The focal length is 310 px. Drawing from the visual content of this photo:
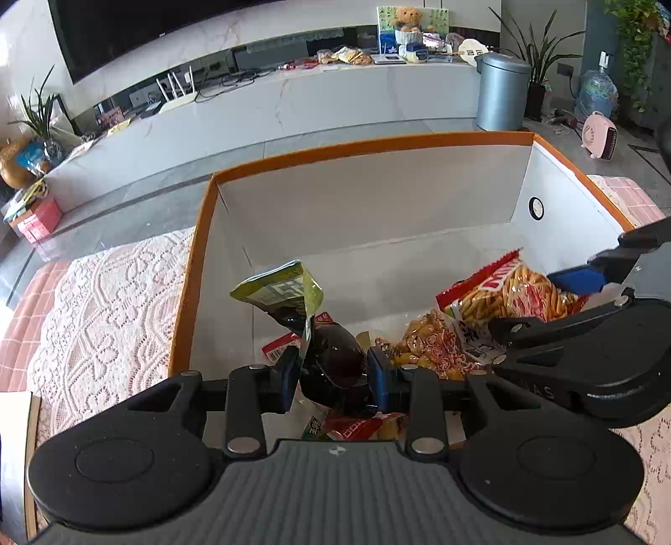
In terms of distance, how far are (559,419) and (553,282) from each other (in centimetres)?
14.3

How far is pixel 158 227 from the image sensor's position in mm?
1091

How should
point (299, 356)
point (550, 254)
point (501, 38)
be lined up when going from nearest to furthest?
1. point (299, 356)
2. point (550, 254)
3. point (501, 38)

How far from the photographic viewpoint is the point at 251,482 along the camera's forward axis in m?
0.050

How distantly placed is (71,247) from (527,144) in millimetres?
1754

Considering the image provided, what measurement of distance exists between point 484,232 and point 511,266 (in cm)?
14.0

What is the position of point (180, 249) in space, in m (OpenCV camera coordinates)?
(-0.187, -0.037, 0.338)

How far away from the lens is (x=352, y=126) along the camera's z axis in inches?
54.26

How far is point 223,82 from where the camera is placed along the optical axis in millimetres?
1264

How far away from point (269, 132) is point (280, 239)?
4.215ft

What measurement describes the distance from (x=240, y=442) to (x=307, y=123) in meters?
1.502

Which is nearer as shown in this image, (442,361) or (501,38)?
(442,361)

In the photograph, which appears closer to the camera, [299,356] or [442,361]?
[299,356]

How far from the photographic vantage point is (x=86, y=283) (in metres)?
0.327

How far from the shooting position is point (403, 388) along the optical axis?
0.099m

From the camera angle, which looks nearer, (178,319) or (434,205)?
(178,319)

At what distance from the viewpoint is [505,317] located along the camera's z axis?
16.2cm

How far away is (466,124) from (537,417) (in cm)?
162.7

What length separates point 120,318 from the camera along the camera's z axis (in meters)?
0.284

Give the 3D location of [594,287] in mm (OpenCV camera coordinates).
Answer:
(148, 4, 135)

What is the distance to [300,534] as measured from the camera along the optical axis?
0.041 m

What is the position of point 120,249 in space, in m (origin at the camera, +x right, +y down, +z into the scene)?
(-0.300, -0.043, 0.357)

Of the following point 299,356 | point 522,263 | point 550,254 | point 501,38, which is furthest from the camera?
point 501,38
